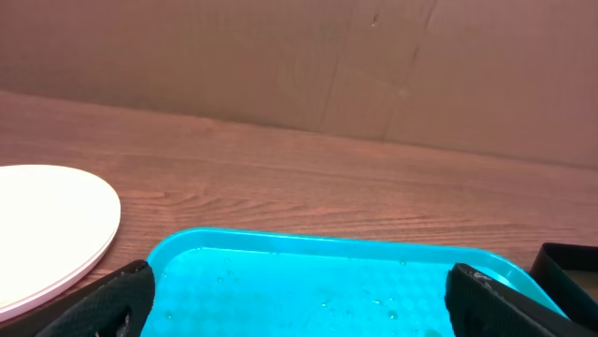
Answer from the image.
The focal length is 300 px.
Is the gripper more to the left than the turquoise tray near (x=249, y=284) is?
Nope.
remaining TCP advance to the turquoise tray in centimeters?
13.7 cm.
